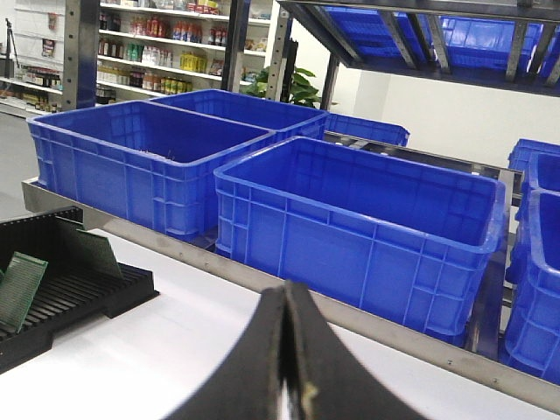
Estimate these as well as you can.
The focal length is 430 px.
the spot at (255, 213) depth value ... 68.3 cm
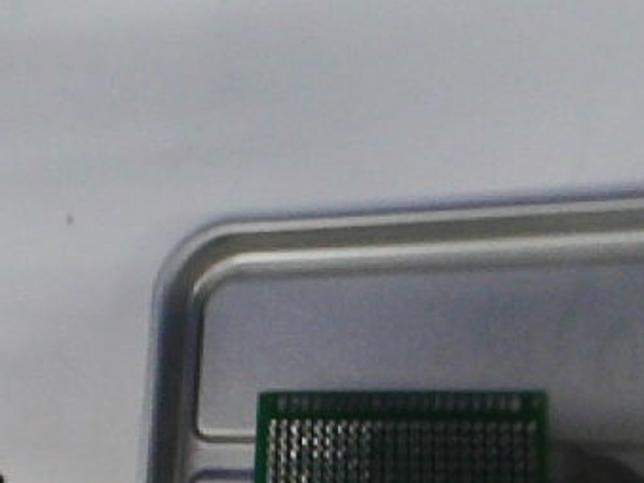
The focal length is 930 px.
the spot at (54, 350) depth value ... 22.3 cm
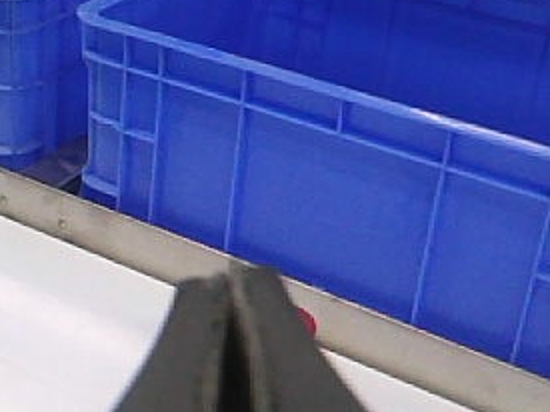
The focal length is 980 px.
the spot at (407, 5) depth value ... 89.6 cm
